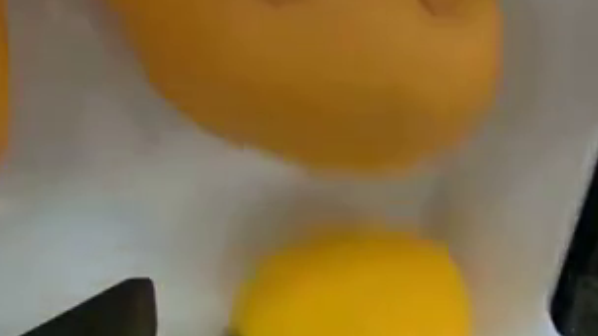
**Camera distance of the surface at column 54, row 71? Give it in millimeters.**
About 140 mm

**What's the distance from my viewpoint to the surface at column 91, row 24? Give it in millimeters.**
About 139 mm

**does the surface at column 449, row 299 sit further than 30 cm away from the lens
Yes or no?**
No

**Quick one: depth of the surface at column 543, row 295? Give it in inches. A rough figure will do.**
About 6 in

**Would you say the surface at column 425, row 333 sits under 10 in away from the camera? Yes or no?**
Yes

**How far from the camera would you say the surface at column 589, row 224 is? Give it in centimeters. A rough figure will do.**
About 15 cm

